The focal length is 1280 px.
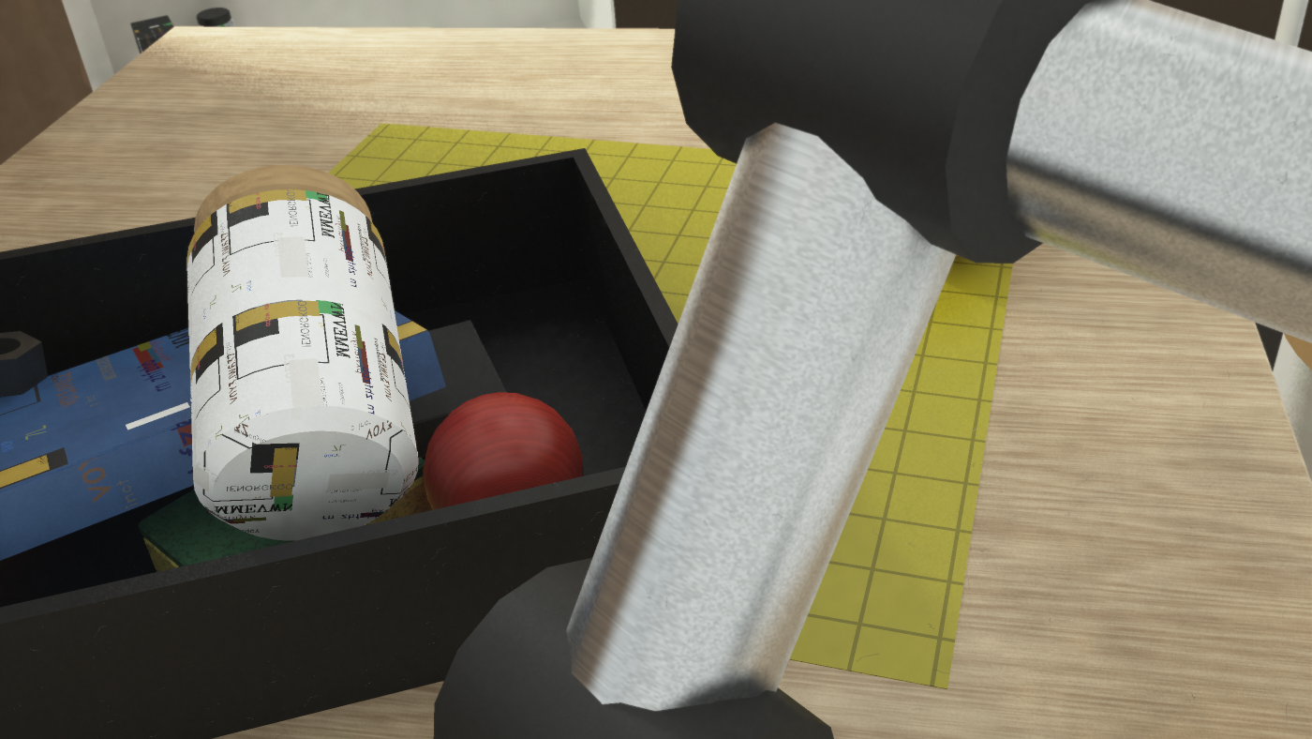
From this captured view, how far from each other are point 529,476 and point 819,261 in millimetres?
246

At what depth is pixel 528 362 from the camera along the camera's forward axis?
24.79 inches

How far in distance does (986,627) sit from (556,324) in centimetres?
27.7

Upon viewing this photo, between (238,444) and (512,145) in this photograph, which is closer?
(238,444)

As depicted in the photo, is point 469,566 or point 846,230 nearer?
point 846,230

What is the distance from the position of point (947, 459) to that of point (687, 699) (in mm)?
298

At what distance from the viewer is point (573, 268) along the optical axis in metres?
0.685

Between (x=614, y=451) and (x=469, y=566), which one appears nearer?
(x=469, y=566)

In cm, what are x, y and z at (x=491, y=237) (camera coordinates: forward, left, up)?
(66.1, 8.5, 6.8)

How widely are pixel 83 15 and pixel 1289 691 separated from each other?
7.239 ft

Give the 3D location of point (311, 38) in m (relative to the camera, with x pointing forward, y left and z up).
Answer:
(1.017, 0.274, 0.263)

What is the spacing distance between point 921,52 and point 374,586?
282 millimetres

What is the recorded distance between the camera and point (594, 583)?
0.973 feet

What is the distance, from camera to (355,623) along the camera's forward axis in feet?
1.461

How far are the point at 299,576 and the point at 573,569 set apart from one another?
5.60 inches

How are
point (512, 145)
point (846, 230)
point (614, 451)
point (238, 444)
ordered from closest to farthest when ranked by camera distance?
point (846, 230)
point (238, 444)
point (614, 451)
point (512, 145)

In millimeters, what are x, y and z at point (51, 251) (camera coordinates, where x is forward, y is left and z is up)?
(604, 285, 55)

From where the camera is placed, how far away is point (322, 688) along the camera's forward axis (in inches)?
18.05

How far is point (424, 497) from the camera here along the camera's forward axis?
1.722 ft

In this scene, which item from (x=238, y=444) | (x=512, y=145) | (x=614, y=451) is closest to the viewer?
(x=238, y=444)

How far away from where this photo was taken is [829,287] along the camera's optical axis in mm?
263

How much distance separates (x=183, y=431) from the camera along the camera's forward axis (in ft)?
1.527

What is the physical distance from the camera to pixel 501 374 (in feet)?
2.043
